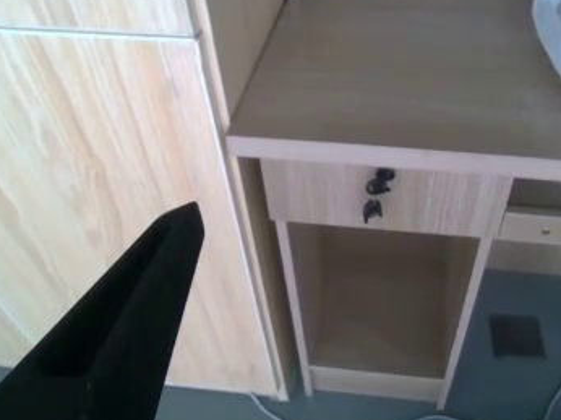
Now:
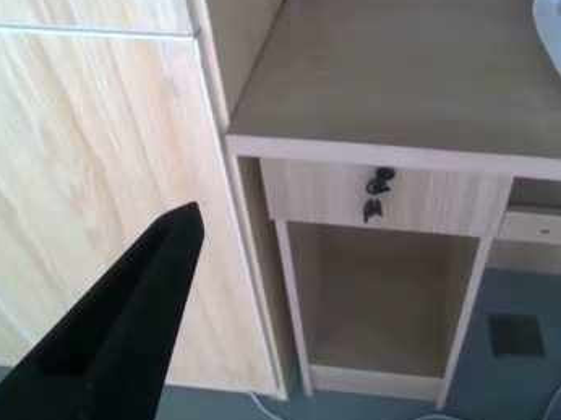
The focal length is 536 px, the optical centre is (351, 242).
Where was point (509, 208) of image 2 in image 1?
[509, 209]
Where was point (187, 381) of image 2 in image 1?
[187, 382]
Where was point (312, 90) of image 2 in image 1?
[312, 91]
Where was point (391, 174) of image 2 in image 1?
[391, 175]
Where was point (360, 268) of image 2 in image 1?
[361, 269]
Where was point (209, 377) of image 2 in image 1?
[210, 377]
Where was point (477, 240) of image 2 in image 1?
[477, 241]
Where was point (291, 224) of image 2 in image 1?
[291, 225]
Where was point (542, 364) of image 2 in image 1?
[543, 365]
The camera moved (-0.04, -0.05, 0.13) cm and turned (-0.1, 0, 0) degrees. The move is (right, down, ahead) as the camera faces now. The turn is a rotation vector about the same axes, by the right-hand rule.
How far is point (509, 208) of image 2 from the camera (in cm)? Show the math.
In image 1: (509, 209)
Lens distortion: small
Without the rotation = (509, 209) rotated by (0.1, 0, 0) degrees = (509, 208)
Shift in x = 509 - 509 = 0 px, too small to triangulate
Depth ≈ 60.9 cm
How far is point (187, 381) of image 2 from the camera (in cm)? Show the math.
In image 1: (187, 382)
Lens distortion: small
Without the rotation = (187, 382) rotated by (0.1, 0, 0) degrees = (187, 381)
Shift in x = 187 - 187 = 0 px, too small to triangulate
Depth ≈ 92.4 cm
